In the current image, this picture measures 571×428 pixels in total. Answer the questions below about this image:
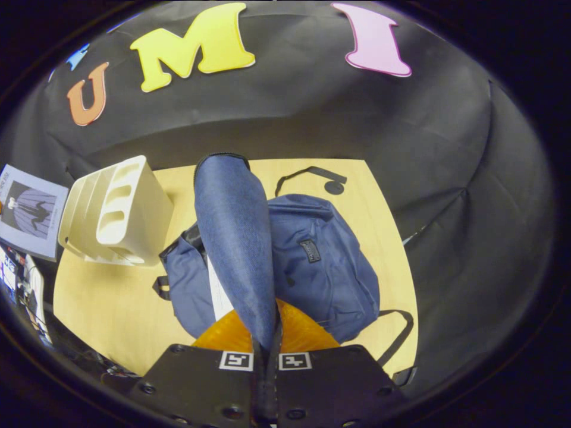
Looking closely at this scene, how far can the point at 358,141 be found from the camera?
0.542 metres

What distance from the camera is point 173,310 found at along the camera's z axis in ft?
0.947

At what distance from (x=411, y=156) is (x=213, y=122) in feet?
2.041

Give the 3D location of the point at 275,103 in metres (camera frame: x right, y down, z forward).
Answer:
(-0.015, -0.323, 0.427)

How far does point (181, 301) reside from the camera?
29.8 cm

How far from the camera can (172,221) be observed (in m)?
0.470

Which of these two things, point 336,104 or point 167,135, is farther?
point 167,135

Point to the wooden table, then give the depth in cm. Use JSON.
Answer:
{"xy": [125, 309], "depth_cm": 30.0}

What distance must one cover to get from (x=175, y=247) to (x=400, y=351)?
545 mm

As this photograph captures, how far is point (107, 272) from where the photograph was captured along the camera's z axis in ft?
1.182

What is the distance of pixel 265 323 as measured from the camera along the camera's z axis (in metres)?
0.092

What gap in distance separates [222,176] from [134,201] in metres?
0.319

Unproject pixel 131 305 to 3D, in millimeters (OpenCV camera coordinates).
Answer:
(-366, 244, 309)

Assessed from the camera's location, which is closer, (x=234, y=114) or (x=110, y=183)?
(x=110, y=183)

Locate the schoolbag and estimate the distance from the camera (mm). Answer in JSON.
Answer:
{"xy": [327, 261], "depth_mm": 343}

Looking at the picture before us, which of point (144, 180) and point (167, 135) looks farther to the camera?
point (167, 135)

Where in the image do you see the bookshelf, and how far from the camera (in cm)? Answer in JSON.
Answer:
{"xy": [122, 211], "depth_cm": 29.7}

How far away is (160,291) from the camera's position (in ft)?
1.090

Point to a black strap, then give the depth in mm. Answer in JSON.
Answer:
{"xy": [325, 175], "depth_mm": 574}

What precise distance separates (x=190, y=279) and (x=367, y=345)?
1.250 feet

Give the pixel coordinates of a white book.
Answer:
(219,291)

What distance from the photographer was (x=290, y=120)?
18.89 inches
